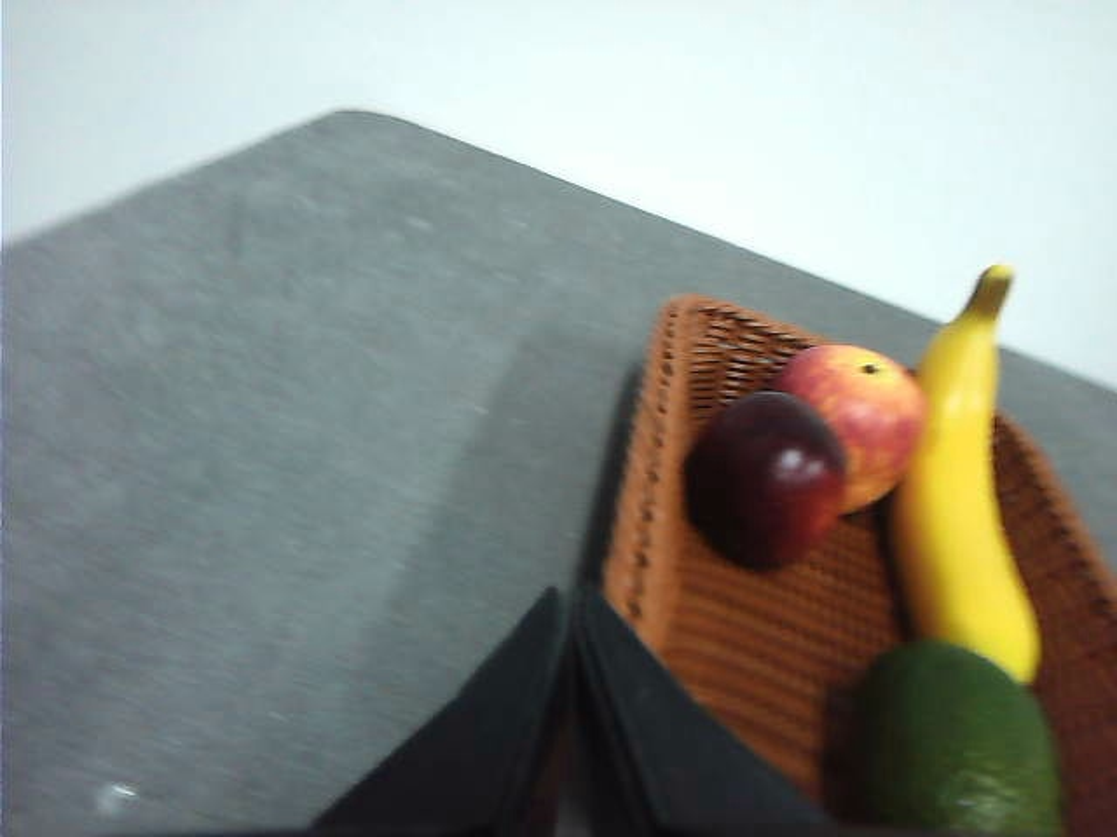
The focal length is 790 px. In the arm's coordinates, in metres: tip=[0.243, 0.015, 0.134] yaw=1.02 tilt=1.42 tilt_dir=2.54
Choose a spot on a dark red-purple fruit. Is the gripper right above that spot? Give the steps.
Dark red-purple fruit: at (770, 475)
Where the gripper would land: below the picture
Offset right in the picture ≈ 0.095 m
Offset up in the picture ≈ 0.153 m
Picture right, in the arm's axes = (cos(yaw), sin(yaw)) = (cos(1.02), sin(1.02)) = (0.523, 0.852)
Picture up, in the arm's axes = (-sin(yaw), cos(yaw)) = (-0.852, 0.523)
Move = offset right × picture right + offset up × picture up = 0.095 × (0.523, 0.852) + 0.153 × (-0.852, 0.523) = (-0.081, 0.161) m
New position = tip + move = (0.243, 0.015) + (-0.081, 0.161) = (0.162, 0.176) m
Distance to move = √((-0.081)² + 0.161²) = 0.180 m
Lined up (within 0.02 m)? 0.180 ≥ 0.02, so no
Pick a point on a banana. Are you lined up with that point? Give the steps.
Banana: at (959, 504)
Where the gripper would land: below the picture
Offset right in the picture ≈ 0.188 m
Offset up in the picture ≈ 0.179 m
Picture right, in the arm's axes = (cos(yaw), sin(yaw)) = (cos(1.02), sin(1.02)) = (0.523, 0.852)
Picture up, in the arm's axes = (-sin(yaw), cos(yaw)) = (-0.852, 0.523)
Move = offset right × picture right + offset up × picture up = 0.188 × (0.523, 0.852) + 0.179 × (-0.852, 0.523) = (-0.054, 0.254) m
New position = tip + move = (0.243, 0.015) + (-0.054, 0.254) = (0.189, 0.269) m
Distance to move = √((-0.054)² + 0.254²) = 0.260 m
Lined up (within 0.02 m)? 0.260 ≥ 0.02, so no
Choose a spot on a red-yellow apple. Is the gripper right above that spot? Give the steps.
Red-yellow apple: at (859, 408)
Where the gripper would land: below the picture
Offset right in the picture ≈ 0.139 m
Offset up in the picture ≈ 0.200 m
Picture right, in the arm's axes = (cos(yaw), sin(yaw)) = (cos(1.02), sin(1.02)) = (0.523, 0.852)
Picture up, in the arm's axes = (-sin(yaw), cos(yaw)) = (-0.852, 0.523)
Move = offset right × picture right + offset up × picture up = 0.139 × (0.523, 0.852) + 0.200 × (-0.852, 0.523) = (-0.098, 0.223) m
New position = tip + move = (0.243, 0.015) + (-0.098, 0.223) = (0.145, 0.238) m
Distance to move = √((-0.098)² + 0.223²) = 0.244 m
Lined up (within 0.02 m)? 0.244 ≥ 0.02, so no
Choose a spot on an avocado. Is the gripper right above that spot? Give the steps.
Avocado: at (952, 741)
Where the gripper would land: below the picture
Offset right in the picture ≈ 0.127 m
Offset up in the picture ≈ 0.050 m
Picture right, in the arm's axes = (cos(yaw), sin(yaw)) = (cos(1.02), sin(1.02)) = (0.523, 0.852)
Picture up, in the arm's axes = (-sin(yaw), cos(yaw)) = (-0.852, 0.523)
Move = offset right × picture right + offset up × picture up = 0.127 × (0.523, 0.852) + 0.050 × (-0.852, 0.523) = (0.024, 0.134) m
New position = tip + move = (0.243, 0.015) + (0.024, 0.134) = (0.267, 0.149) m
Distance to move = √(0.024² + 0.134²) = 0.136 m
Lined up (within 0.02 m)? 0.136 ≥ 0.02, so no
